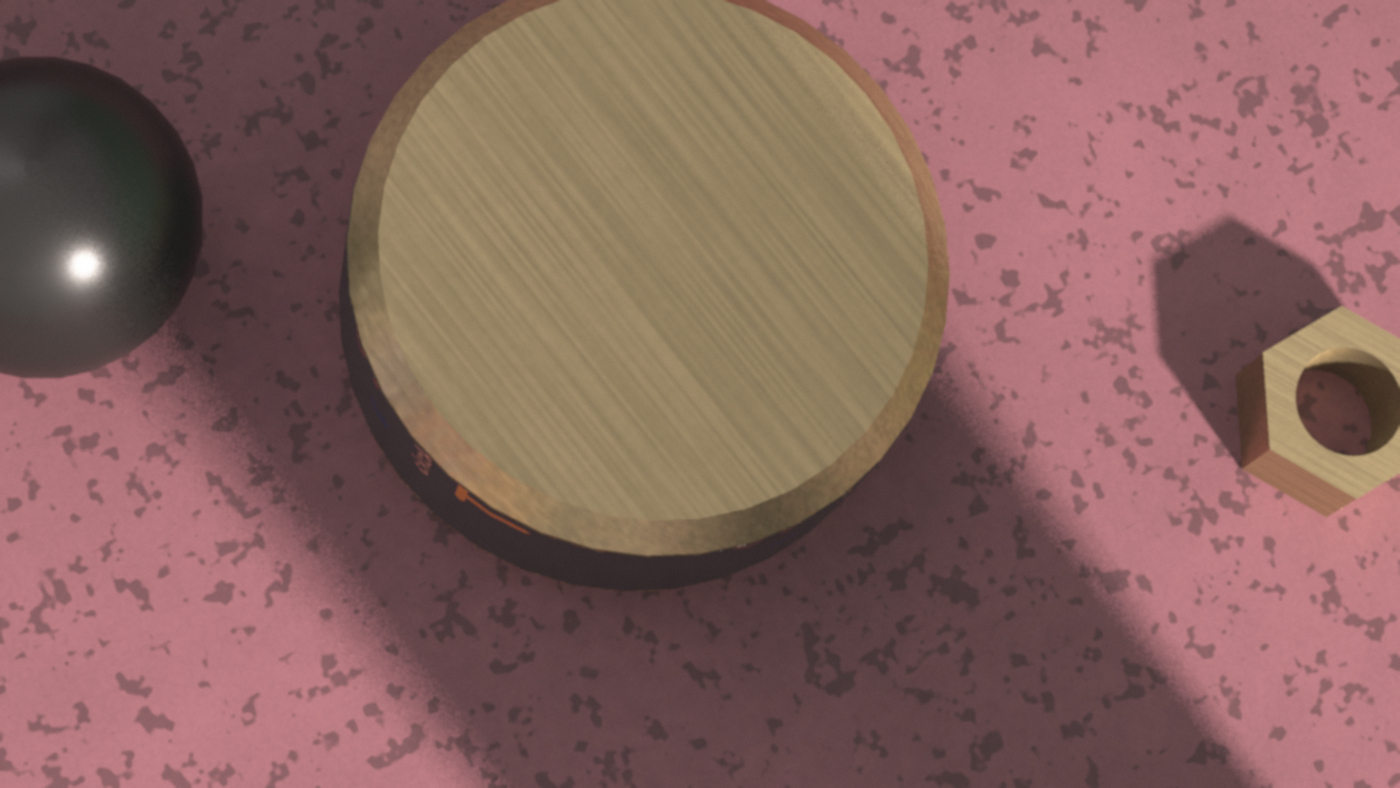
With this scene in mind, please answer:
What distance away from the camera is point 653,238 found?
447 millimetres

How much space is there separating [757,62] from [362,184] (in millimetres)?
59

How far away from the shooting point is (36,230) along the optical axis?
1.395ft

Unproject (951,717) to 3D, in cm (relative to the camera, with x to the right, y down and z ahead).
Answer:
(3.7, 4.7, 47.2)

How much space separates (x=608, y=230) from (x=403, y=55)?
0.058 m

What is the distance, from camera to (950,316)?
1.600ft

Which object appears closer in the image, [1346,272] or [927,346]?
[927,346]

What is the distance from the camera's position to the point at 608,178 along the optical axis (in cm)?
44.8

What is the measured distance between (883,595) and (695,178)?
7.1cm

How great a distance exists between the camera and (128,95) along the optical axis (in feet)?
1.444

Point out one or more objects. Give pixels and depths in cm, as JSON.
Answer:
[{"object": "nut", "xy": [1282, 429], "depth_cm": 47.7}]

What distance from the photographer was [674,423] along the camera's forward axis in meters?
0.441

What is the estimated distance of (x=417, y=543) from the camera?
1.532ft

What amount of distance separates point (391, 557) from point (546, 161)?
2.50 inches

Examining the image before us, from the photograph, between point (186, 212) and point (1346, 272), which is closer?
point (186, 212)

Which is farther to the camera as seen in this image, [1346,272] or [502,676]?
[1346,272]

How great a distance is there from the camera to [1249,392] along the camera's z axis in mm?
485

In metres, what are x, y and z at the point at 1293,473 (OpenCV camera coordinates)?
(0.088, 0.012, 0.479)
